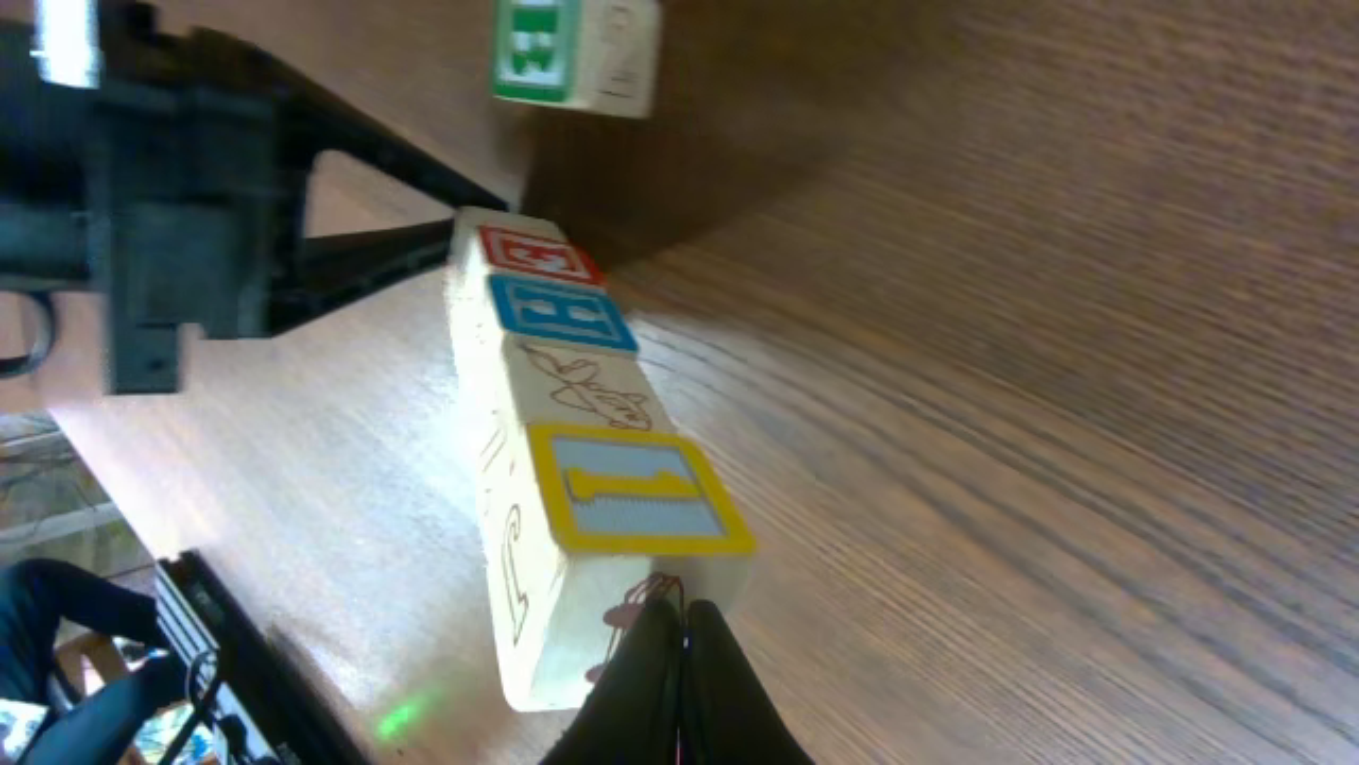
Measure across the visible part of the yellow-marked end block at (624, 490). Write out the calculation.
Actual size ~ 2.9 cm
Endpoints: (539, 486), (726, 495)
Size in the image = sqrt((726 - 539)**2 + (495 - 486)**2) = 187 px
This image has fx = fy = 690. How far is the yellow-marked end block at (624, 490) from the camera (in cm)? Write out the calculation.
Depth = focal length * actual size / size in the image = 690 * 2.9 / 187 = 10.7 cm
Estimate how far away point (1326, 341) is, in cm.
11.8
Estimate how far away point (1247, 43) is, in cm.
11.7
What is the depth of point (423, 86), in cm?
24.4
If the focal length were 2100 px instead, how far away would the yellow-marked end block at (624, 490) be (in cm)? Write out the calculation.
Depth = focal length * actual size / size in the image = 2100 * 2.9 / 187 = 32.6 cm
